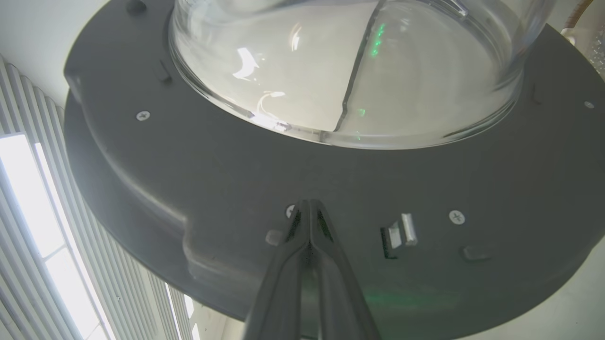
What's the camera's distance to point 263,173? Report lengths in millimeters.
114 millimeters

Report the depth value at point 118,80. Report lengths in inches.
5.5 inches

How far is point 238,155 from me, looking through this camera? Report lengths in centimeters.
11.9 centimeters

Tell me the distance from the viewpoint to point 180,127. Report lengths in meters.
0.125 meters

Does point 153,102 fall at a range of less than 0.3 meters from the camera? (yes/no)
yes

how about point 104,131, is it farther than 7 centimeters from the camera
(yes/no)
yes

